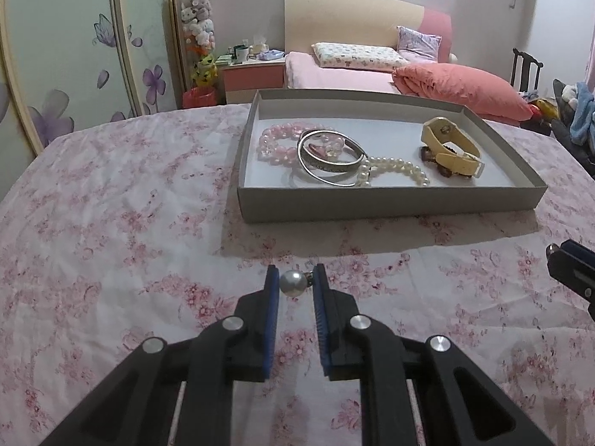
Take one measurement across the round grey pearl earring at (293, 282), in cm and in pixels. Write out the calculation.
Real size ≈ 1.4 cm
Endpoints: (284, 273), (303, 292)
Size in the image = √((303 − 284)² + (292 − 273)²) = 27 px
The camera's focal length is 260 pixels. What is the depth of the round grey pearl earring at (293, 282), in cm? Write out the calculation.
Distance from the camera = focal length × real size / size in the image = 260 × 1.4 / 27 = 13.5 cm
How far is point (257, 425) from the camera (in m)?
0.10
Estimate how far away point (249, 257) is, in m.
0.18
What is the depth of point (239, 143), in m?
0.28
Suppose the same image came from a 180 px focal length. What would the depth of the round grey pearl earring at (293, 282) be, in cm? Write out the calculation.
Distance from the camera = focal length × real size / size in the image = 180 × 1.4 / 27 = 9.3 cm
